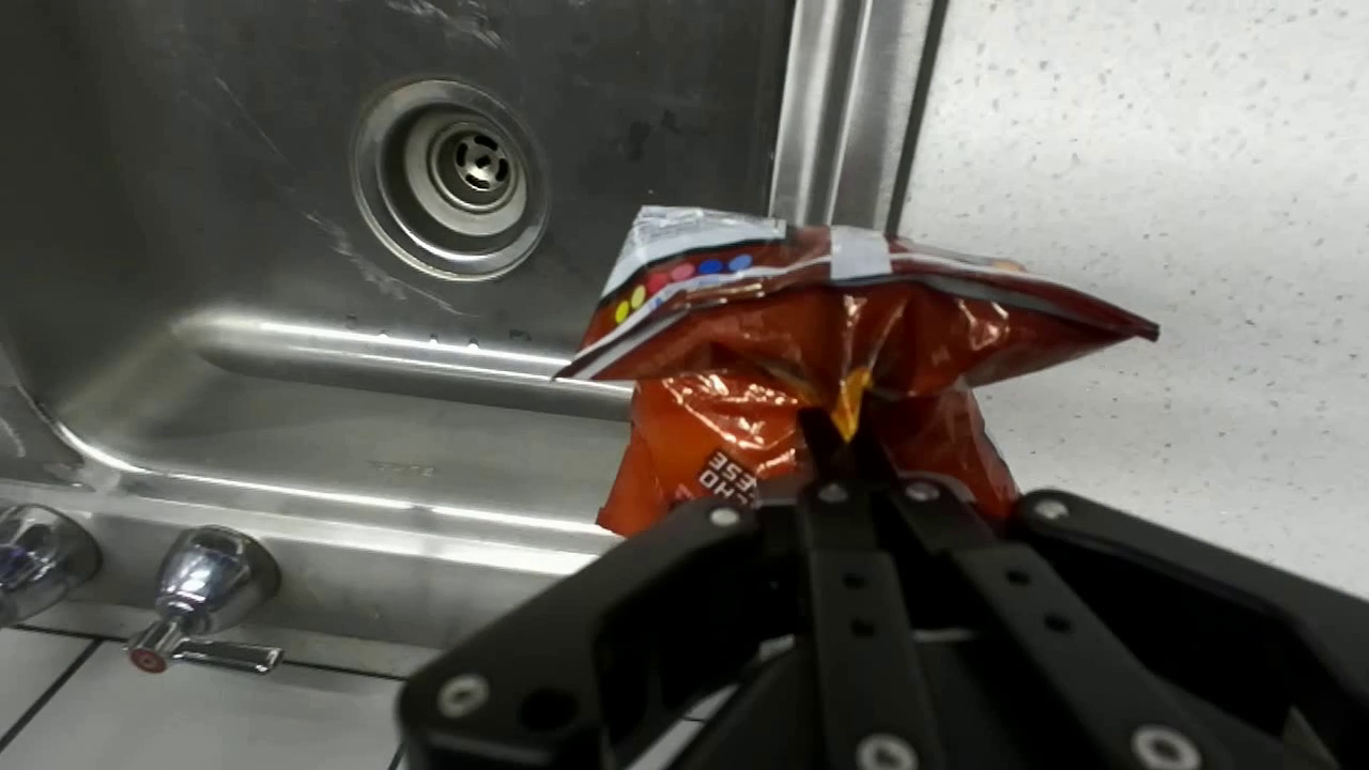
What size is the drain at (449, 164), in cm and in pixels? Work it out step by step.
True size ≈ 11.6 cm
Edge pixels: (449, 80), (449, 278)
Size in the image = 278 − 80 = 198 px
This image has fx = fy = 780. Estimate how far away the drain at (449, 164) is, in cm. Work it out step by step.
Depth = focal length × true size ÷ size in the image = 780 × 11.6 ÷ 198 = 45.7 cm
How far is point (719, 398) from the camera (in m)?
0.153
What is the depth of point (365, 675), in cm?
47.1
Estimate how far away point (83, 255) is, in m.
0.422
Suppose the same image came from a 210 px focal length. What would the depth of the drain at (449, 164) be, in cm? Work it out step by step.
Depth = focal length × true size ÷ size in the image = 210 × 11.6 ÷ 198 = 12.3 cm
